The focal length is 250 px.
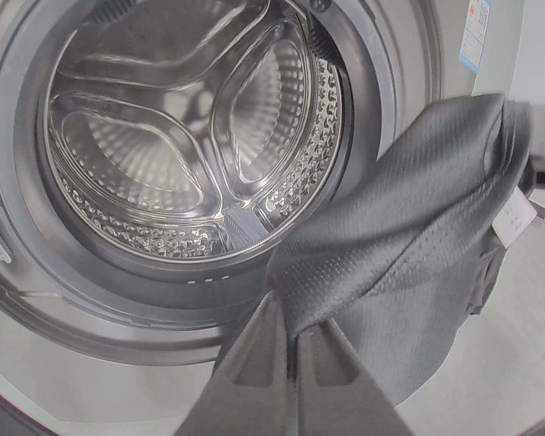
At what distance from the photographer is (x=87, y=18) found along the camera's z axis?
0.109m

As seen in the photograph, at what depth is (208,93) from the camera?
382mm

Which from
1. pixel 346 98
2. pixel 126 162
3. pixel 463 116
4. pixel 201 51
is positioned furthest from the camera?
pixel 126 162

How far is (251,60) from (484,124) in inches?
16.50

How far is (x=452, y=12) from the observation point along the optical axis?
0.148m

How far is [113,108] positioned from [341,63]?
14.38 inches

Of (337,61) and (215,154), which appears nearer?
(337,61)

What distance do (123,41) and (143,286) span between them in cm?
36.0

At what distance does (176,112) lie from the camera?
38.3cm

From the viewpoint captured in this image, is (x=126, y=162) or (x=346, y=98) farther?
(x=126, y=162)

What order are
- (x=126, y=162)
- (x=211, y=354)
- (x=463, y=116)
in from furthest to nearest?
(x=126, y=162)
(x=211, y=354)
(x=463, y=116)

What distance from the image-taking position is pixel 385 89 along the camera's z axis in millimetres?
175

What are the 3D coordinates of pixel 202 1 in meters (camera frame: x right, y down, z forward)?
(-0.126, -0.351, 0.299)

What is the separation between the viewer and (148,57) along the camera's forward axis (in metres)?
0.315

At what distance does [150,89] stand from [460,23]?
1.459 ft

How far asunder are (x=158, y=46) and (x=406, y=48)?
0.364 metres

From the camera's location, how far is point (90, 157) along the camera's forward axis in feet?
1.207

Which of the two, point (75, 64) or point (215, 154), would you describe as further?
point (215, 154)

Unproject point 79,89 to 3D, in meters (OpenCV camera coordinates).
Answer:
(-0.316, -0.187, 0.300)

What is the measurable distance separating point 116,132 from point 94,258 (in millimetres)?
269

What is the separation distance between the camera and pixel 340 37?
0.161 m

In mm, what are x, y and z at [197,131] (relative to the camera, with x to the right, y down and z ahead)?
(-139, -151, 417)

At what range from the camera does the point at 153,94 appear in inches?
13.79
